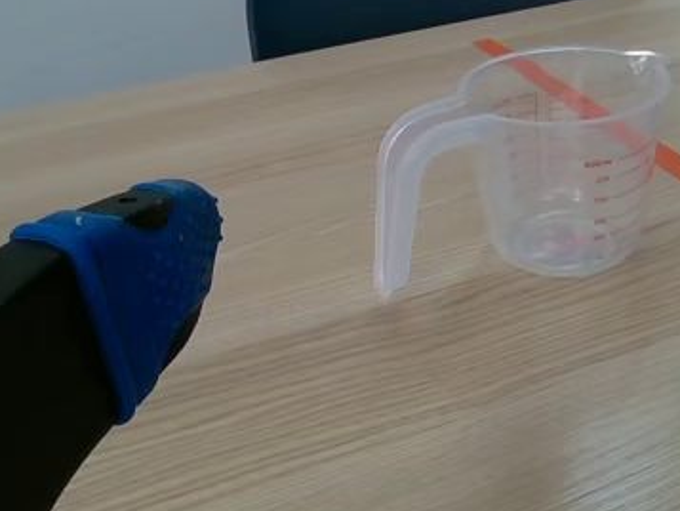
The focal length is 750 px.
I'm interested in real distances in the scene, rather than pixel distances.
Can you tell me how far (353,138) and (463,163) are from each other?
0.089 m

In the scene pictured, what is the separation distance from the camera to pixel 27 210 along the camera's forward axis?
0.488 meters

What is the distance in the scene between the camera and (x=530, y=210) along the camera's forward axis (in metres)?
0.324

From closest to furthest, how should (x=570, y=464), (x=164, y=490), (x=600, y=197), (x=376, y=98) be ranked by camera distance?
(x=570, y=464) < (x=164, y=490) < (x=600, y=197) < (x=376, y=98)

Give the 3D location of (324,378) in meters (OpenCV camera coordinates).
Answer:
(-0.005, 0.050, 0.314)

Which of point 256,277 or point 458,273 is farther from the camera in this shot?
point 256,277

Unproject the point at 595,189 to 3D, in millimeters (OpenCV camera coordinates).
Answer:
(108, -28, 307)

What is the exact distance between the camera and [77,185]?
0.509m

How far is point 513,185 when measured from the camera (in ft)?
1.044

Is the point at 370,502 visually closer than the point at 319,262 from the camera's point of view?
Yes

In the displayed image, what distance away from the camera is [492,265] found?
36.3cm

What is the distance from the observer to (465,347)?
31.5 centimetres

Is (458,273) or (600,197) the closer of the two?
(600,197)

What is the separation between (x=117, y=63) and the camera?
1.495m

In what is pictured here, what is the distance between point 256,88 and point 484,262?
327mm

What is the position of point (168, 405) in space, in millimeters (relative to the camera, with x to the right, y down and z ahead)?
(-68, 60, 316)

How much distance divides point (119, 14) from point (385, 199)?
4.234ft

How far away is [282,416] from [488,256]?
0.134 metres

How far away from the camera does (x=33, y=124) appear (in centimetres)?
62.0

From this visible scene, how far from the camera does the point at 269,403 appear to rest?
307 mm

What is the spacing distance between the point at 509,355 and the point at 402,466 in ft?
0.229

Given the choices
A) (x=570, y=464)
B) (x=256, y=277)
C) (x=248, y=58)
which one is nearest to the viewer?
(x=570, y=464)

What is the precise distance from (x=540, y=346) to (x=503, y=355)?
0.053 ft
